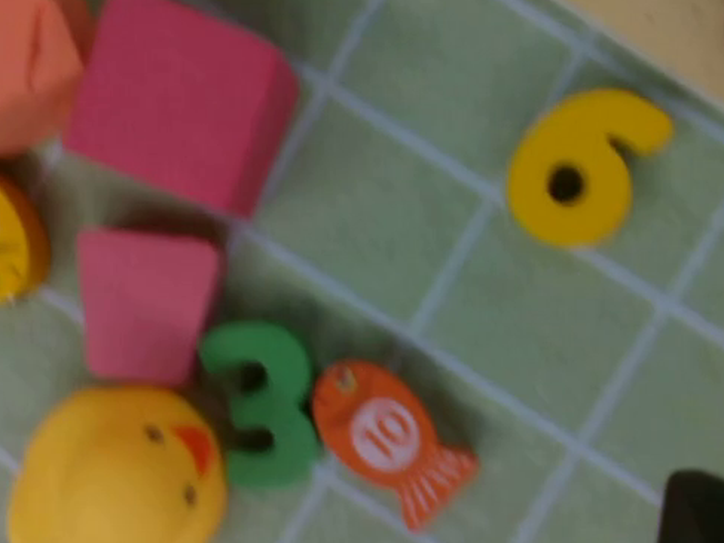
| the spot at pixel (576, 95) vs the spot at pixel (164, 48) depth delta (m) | 0.031 |
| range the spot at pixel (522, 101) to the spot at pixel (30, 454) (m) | 0.145 |
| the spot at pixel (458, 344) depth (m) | 0.225 |
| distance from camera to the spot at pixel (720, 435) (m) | 0.219 |
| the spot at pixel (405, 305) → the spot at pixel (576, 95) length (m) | 0.067 |
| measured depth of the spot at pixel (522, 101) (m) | 0.223 |
